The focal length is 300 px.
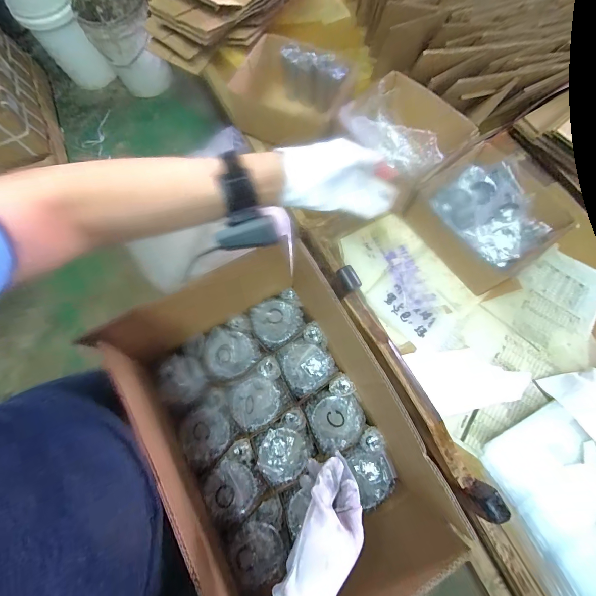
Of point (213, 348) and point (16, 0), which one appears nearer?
point (213, 348)

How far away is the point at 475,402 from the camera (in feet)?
1.569

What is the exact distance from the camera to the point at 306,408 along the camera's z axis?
60.2 cm

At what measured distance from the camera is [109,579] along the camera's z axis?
0.709ft

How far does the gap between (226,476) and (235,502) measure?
0.153ft

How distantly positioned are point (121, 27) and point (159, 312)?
64.08 inches

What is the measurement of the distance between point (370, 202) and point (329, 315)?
0.911 ft

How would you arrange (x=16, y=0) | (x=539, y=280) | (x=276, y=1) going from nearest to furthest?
(x=539, y=280)
(x=276, y=1)
(x=16, y=0)

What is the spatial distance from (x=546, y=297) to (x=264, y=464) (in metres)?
0.583

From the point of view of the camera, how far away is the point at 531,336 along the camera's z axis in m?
0.510

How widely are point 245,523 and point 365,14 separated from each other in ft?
3.496

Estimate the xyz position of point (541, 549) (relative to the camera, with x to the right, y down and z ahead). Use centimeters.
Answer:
(34.3, 35.5, 42.6)

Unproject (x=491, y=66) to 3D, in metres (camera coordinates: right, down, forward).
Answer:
(0.327, -0.392, 0.511)

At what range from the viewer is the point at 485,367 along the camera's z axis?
483mm

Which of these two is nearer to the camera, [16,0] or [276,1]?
[276,1]

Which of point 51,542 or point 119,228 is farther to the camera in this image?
point 119,228

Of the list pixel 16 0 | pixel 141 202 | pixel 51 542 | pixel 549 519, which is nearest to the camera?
pixel 51 542

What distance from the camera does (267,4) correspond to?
2.073 ft

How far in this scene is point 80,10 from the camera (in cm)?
149.5

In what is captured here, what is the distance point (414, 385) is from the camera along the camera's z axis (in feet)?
1.275

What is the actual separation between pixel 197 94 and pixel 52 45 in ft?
2.411

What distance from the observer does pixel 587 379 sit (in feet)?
1.469

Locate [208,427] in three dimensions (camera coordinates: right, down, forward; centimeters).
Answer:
(-17.3, 24.9, 58.1)
